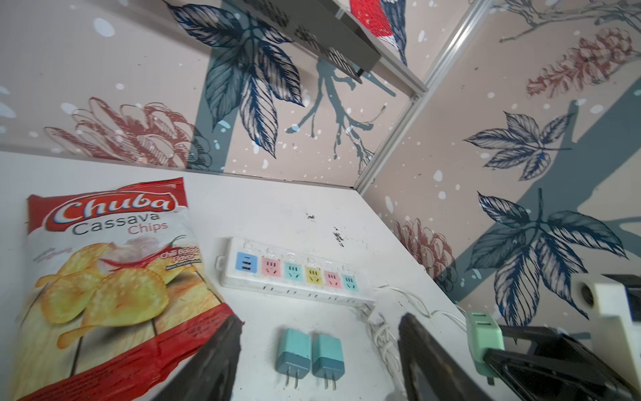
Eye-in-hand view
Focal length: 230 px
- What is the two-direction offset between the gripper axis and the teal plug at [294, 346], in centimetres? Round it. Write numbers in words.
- Left three centimetres and down twenty-three centimetres.
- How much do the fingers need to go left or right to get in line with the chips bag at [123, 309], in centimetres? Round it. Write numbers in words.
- Left twenty centimetres.
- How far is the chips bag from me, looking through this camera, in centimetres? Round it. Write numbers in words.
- Twenty-four centimetres.
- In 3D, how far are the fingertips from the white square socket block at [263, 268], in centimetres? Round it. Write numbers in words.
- Thirty centimetres.
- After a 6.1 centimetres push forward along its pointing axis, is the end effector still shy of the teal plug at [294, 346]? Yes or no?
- Yes.
